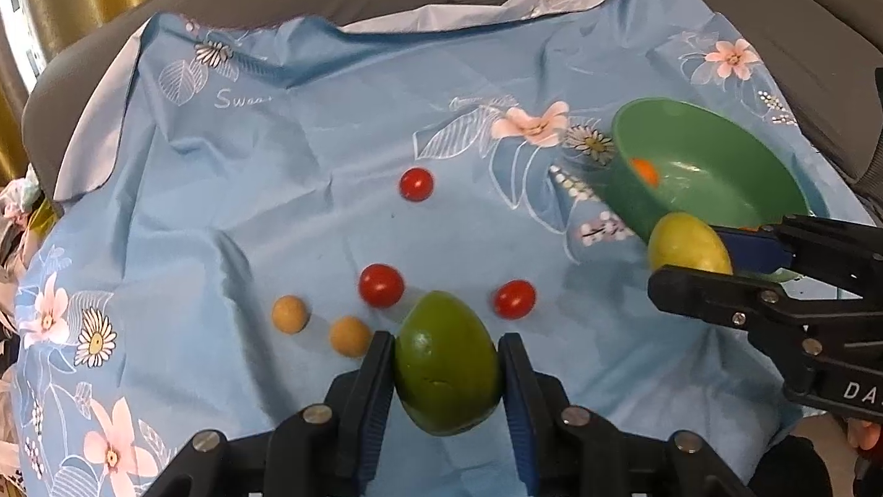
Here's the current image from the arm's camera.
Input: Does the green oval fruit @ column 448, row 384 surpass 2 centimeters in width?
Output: Yes
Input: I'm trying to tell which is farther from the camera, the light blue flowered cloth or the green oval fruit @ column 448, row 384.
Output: The light blue flowered cloth
